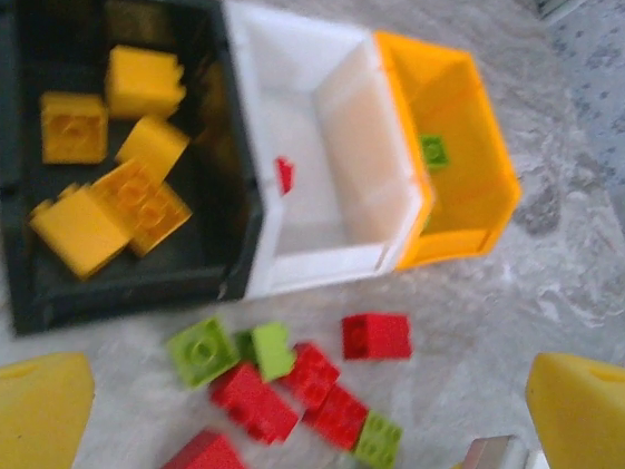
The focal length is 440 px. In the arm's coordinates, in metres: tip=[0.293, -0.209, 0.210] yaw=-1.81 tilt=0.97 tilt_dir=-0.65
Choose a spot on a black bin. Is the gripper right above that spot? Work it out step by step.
Black bin: at (130, 300)
Where the gripper would land: (137, 393)
Error right in the image ≈ -0.016 m
Error up in the image ≈ 0.044 m
Image right, in the arm's axes = (cos(yaw), sin(yaw)) = (cos(-1.81), sin(-1.81)) = (-0.237, -0.972)
Image up, in the arm's axes = (-sin(yaw), cos(yaw)) = (0.972, -0.237)
Move = error right × image right + error up × image up = -0.016 × (-0.237, -0.972) + 0.044 × (0.972, -0.237) = (0.047, 0.005) m
New position = tip + move = (0.293, -0.209) + (0.047, 0.005) = (0.340, -0.204) m
Length of the move = √(0.047² + 0.005²) = 0.047 m
Lined up (within 0.02 m)? 0.047 ≥ 0.02, so no
